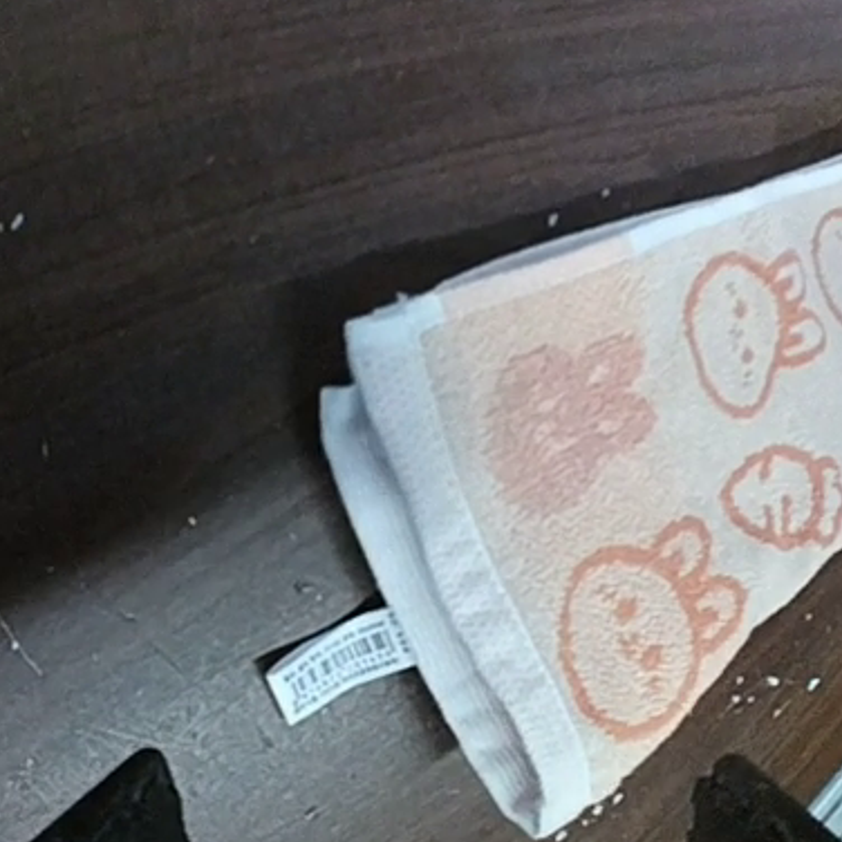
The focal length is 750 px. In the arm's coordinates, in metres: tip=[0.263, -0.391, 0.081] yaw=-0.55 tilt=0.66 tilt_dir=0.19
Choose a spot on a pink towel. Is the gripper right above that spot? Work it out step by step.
Pink towel: at (603, 444)
Spot straight below the gripper: (269, 647)
Gap right in the picture: about 0.081 m
Gap up in the picture: about 0.045 m
Picture right, in the arm's axes = (cos(yaw), sin(yaw)) = (cos(-0.55), sin(-0.55)) = (0.853, -0.523)
Picture up, in the arm's axes = (-sin(yaw), cos(yaw)) = (0.523, 0.853)
Move = gap right * picture right + gap up * picture up = 0.081 * (0.853, -0.523) + 0.045 * (0.523, 0.853) = (0.093, -0.004) m
Target = tip + move = (0.263, -0.391) + (0.093, -0.004) = (0.356, -0.395) m
Length of the move = sqrt(0.093^2 + (-0.004)^2) = 0.093 m
Lined up (within 0.02 m)? 0.093 >= 0.02, so no
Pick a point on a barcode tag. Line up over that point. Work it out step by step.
Barcode tag: at (363, 650)
Spot straight below the gripper: (269, 647)
Gap right in the picture: about 0.023 m
Gap up in the picture: about -0.003 m
Picture right, in the arm's axes = (cos(yaw), sin(yaw)) = (cos(-0.55), sin(-0.55)) = (0.853, -0.523)
Picture up, in the arm's axes = (-sin(yaw), cos(yaw)) = (0.523, 0.853)
Move = gap right * picture right + gap up * picture up = 0.023 * (0.853, -0.523) + (-0.003) * (0.523, 0.853) = (0.018, -0.015) m
Target = tip + move = (0.263, -0.391) + (0.018, -0.015) = (0.281, -0.406) m
Length of the move = sqrt(0.018^2 + (-0.015)^2) = 0.023 m
Lined up before moving (within 0.02 m)? 0.023 >= 0.02, so no
